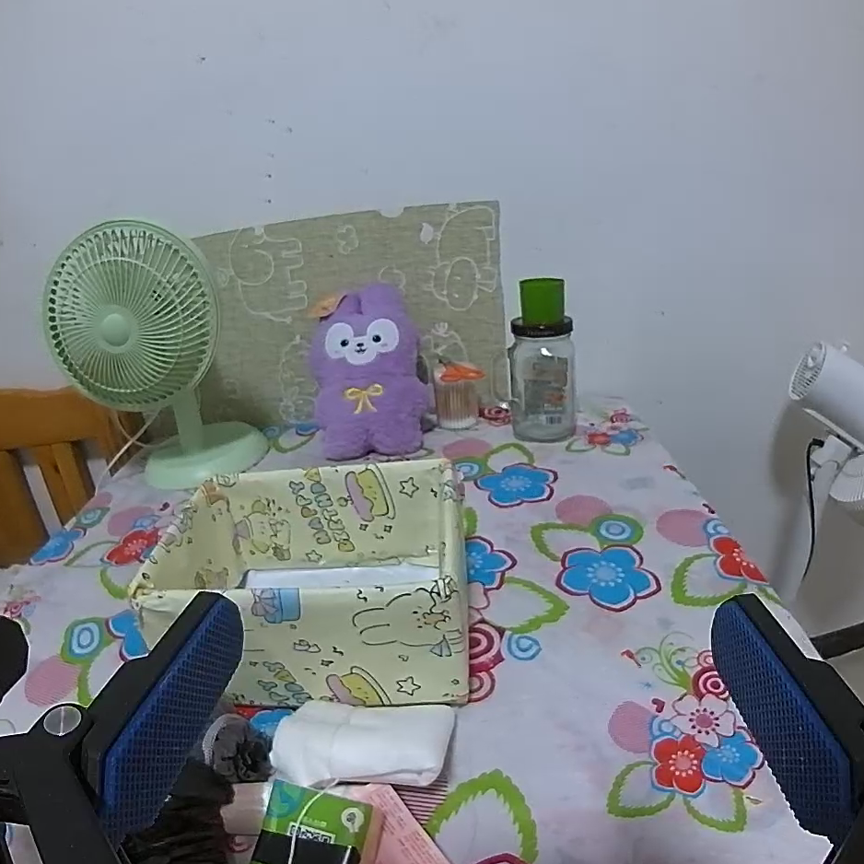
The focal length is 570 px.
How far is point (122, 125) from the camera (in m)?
0.60
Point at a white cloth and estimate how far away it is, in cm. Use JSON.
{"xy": [323, 742], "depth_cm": 24.9}
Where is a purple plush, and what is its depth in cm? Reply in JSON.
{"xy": [365, 348], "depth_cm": 66.1}
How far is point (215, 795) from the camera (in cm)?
21.7
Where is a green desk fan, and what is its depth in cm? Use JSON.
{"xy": [129, 294], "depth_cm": 48.9}
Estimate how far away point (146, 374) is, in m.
0.53
